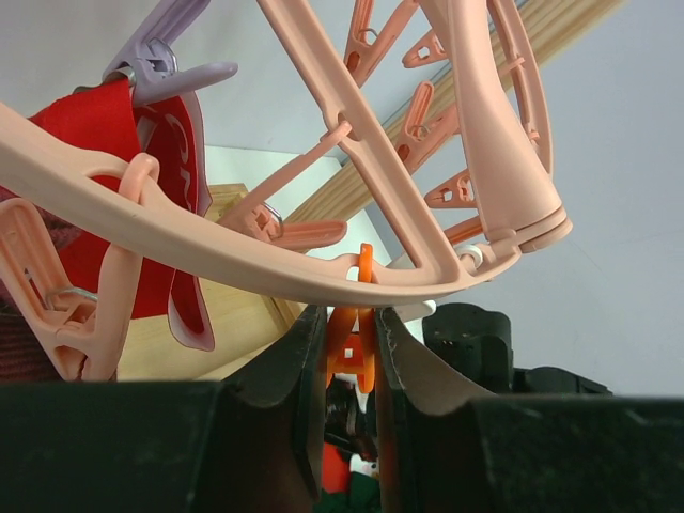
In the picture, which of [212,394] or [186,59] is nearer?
[212,394]

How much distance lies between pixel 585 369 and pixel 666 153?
363 millimetres

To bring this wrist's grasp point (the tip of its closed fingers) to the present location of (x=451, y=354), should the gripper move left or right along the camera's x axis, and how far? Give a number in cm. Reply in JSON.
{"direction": "right", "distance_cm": 8.3}

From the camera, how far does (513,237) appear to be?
0.561ft

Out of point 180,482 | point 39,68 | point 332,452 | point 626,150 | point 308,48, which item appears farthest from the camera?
point 626,150

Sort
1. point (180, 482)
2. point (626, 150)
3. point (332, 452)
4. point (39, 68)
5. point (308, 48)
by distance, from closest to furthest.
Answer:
point (180, 482), point (308, 48), point (39, 68), point (332, 452), point (626, 150)

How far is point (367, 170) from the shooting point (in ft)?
0.424

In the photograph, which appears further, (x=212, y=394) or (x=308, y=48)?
(x=308, y=48)

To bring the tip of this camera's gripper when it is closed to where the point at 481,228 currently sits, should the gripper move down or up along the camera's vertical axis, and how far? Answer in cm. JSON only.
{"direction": "up", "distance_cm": 3.1}

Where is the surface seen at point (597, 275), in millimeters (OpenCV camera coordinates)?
(410, 30, 677)

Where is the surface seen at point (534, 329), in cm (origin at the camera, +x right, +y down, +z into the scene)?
(33.8, 13.1, 74.9)

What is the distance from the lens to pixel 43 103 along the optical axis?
457 millimetres

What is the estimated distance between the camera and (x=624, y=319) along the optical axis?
661 mm

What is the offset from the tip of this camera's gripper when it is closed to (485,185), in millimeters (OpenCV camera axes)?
(54, -48, 17)

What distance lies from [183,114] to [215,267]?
0.317 feet

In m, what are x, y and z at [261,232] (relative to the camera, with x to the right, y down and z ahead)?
(-0.032, -0.009, 0.154)

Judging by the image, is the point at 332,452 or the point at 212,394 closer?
the point at 212,394

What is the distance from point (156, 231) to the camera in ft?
0.273

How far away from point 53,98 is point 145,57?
41.5 centimetres

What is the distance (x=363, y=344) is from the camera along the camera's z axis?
0.135 m

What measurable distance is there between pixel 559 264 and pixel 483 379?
0.458m

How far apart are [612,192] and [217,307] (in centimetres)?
61.6

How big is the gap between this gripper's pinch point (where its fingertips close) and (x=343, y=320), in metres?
0.018

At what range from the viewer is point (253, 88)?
0.592m

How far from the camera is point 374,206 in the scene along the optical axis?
919 millimetres

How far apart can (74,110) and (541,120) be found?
20.2cm

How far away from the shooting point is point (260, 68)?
567mm
